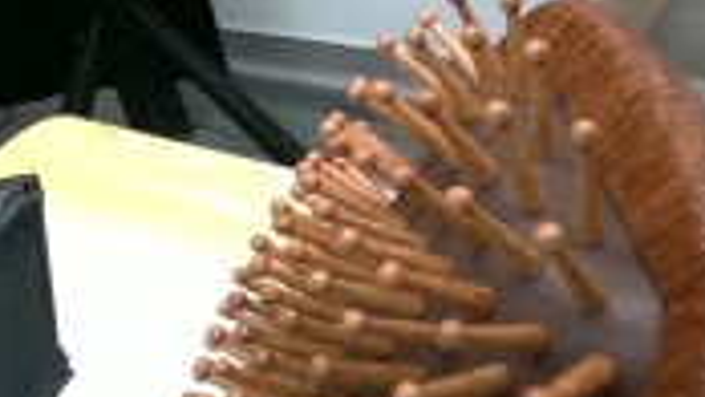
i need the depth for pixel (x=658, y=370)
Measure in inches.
approx. 3.4in
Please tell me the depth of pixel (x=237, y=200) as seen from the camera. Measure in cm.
approx. 48.6cm
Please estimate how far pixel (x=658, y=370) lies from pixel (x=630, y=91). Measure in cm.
approx. 3.4cm
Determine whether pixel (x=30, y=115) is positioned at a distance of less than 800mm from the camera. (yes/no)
no
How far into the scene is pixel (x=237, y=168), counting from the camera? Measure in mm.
approx. 512mm
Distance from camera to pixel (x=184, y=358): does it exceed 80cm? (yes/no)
no
